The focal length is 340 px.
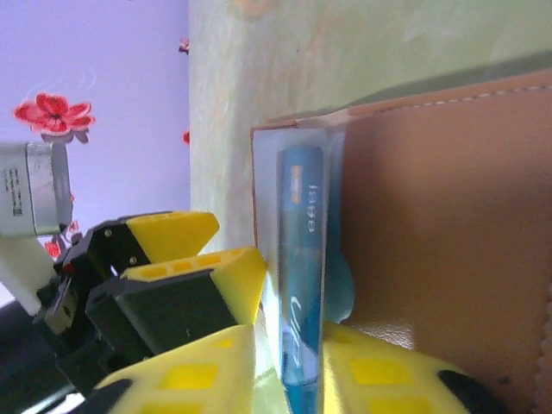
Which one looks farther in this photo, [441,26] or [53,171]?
[53,171]

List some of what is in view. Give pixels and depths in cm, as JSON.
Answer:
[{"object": "blue credit card", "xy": [302, 285], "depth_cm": 8.6}, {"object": "card holder", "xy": [431, 216], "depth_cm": 7.8}]

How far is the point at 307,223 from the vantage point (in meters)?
0.085

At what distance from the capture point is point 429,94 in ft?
0.259

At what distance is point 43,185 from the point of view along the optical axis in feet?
0.479

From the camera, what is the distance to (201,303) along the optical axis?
133 mm

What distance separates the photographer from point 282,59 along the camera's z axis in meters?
0.166

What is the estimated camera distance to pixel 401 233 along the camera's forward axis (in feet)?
0.288

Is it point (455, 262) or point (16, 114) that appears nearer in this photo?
point (455, 262)

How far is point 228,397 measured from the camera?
0.063 metres

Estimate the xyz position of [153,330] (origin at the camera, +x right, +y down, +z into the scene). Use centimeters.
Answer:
(-4.8, 4.7, 12.8)

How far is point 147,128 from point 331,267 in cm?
59.9

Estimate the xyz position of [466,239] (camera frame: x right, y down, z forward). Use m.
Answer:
(0.039, 0.007, 0.070)

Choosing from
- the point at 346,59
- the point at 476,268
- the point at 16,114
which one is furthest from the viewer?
the point at 16,114

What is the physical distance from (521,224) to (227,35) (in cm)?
28.5

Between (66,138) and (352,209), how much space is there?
625 mm

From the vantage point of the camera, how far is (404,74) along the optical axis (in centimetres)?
8.6
